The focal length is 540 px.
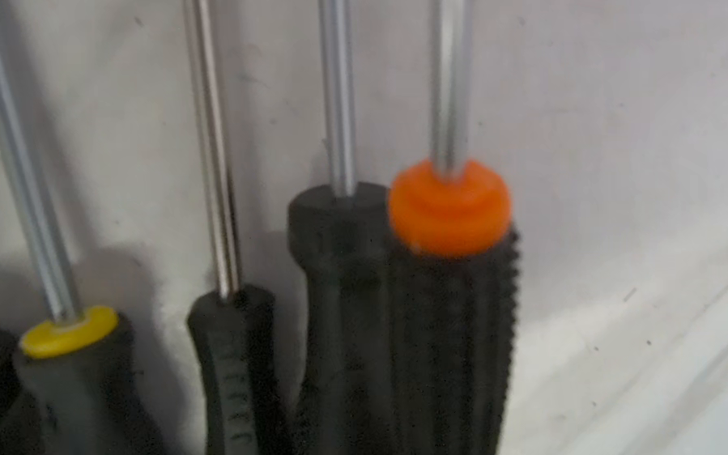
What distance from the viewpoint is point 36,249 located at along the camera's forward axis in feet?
0.33

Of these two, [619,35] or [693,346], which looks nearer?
[619,35]

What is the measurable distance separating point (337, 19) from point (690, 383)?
12.1 cm

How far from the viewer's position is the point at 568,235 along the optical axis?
0.380 ft

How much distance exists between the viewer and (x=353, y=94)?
102mm

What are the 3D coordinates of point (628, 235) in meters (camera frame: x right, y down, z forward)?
(0.061, 0.002, 0.117)

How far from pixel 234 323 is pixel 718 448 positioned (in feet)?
0.44

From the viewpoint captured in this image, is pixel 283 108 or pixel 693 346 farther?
pixel 693 346

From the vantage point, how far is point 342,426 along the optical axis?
10.2 cm

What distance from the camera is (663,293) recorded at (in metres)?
0.12

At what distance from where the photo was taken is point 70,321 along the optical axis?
104 millimetres

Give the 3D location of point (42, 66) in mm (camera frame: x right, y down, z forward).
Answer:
(-52, -25, 98)

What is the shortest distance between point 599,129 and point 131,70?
0.09 metres

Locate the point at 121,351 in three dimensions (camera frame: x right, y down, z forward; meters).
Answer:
(-0.042, 0.020, 0.104)

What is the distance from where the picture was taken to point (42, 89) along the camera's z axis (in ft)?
0.32

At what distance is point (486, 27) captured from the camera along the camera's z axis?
0.10m

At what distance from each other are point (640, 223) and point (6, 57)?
124mm

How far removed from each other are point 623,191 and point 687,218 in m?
0.02

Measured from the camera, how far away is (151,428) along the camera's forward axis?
11.1cm

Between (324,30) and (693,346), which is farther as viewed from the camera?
(693,346)
